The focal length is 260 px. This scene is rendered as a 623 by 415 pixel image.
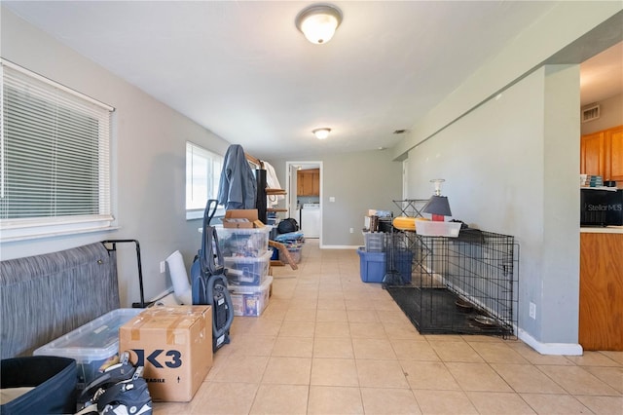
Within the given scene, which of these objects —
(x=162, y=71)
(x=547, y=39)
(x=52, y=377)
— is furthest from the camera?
(x=162, y=71)

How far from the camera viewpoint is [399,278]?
350cm

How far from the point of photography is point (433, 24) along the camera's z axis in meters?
1.68

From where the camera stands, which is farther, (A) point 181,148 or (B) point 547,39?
(A) point 181,148

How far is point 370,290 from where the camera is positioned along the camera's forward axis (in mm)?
3203

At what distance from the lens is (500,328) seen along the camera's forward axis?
2.12m

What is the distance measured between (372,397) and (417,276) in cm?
271

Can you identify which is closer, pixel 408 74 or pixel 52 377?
pixel 52 377

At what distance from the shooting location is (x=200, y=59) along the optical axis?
1.93 meters

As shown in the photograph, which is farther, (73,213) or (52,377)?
(73,213)

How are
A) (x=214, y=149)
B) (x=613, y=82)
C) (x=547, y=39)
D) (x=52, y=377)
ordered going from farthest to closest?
1. (x=214, y=149)
2. (x=613, y=82)
3. (x=547, y=39)
4. (x=52, y=377)

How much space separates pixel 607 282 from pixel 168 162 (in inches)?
157

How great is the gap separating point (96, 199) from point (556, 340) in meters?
3.58

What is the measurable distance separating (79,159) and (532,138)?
3342mm

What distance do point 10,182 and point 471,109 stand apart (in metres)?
3.68

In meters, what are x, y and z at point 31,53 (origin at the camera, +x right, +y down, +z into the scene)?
(-1.64, -0.90, 1.50)

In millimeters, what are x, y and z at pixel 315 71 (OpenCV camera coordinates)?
(37, -1160, 2186)

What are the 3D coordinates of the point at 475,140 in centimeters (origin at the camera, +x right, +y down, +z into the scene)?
(170, -69, 265)

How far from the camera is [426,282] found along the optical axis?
11.4ft

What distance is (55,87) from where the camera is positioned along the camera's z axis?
65.4 inches

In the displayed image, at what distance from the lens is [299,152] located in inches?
225

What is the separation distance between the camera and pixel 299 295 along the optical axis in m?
3.03

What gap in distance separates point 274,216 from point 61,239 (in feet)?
11.3
